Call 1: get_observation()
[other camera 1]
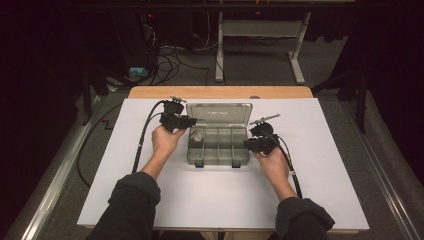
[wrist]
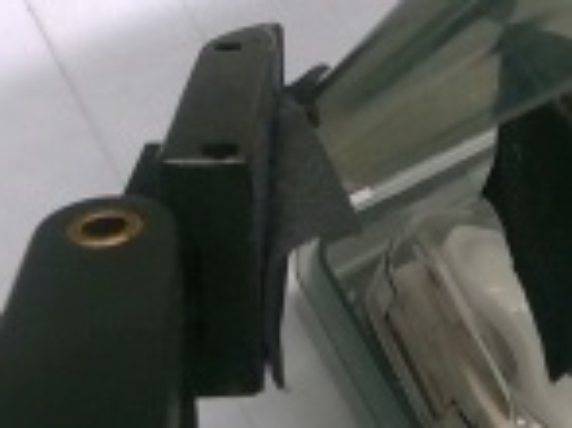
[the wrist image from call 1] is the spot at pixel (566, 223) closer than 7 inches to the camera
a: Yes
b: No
a
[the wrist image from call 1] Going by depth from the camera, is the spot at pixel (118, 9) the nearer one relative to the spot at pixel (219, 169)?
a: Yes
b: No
b
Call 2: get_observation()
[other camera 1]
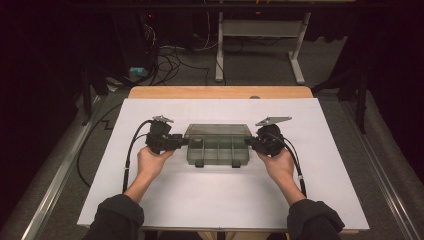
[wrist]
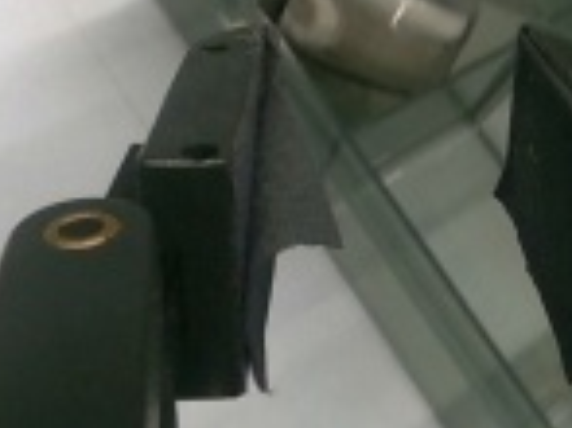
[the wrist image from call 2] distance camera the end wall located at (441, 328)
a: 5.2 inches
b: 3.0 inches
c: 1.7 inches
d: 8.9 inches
a
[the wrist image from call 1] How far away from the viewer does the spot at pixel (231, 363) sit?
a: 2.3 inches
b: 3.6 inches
b
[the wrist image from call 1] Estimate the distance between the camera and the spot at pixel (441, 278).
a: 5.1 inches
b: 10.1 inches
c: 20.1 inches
a
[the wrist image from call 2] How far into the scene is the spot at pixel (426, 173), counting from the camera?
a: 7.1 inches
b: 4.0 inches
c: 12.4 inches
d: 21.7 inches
a
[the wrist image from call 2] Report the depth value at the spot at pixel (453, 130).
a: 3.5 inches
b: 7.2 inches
b
